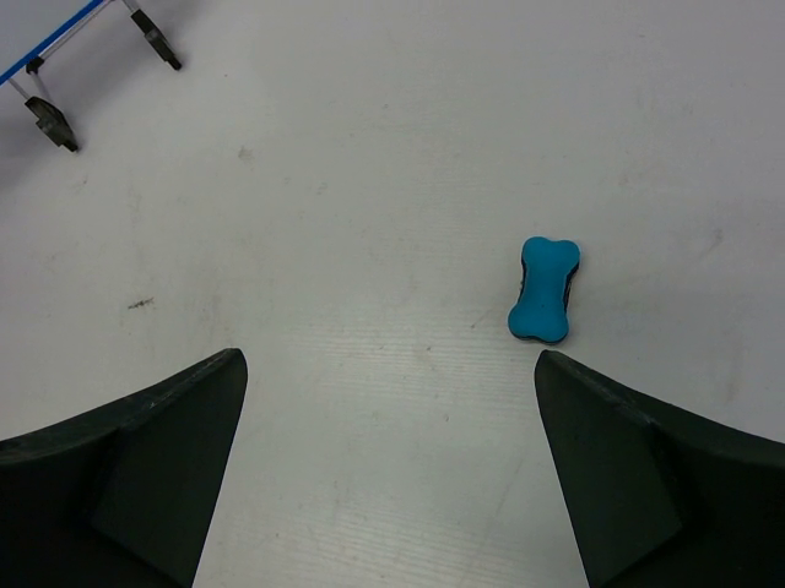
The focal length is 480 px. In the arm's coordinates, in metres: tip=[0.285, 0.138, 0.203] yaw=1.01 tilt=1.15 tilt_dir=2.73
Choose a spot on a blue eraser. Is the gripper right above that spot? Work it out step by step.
Blue eraser: at (537, 315)
Spot straight below the gripper: (472, 392)
Gap right in the image ≈ 0.048 m
Gap up in the image ≈ 0.048 m
Image right, in the arm's axes = (cos(yaw), sin(yaw)) = (cos(1.01), sin(1.01)) = (0.532, 0.847)
Image up, in the arm's axes = (-sin(yaw), cos(yaw)) = (-0.847, 0.532)
Move = gap right × image right + gap up × image up = 0.048 × (0.532, 0.847) + 0.048 × (-0.847, 0.532) = (-0.015, 0.066) m
Goal = tip + move = (0.285, 0.138) + (-0.015, 0.066) = (0.270, 0.204) m
Distance to move = √((-0.015)² + 0.066²) = 0.068 m
Lined up (within 0.02 m)? 0.068 ≥ 0.02, so no
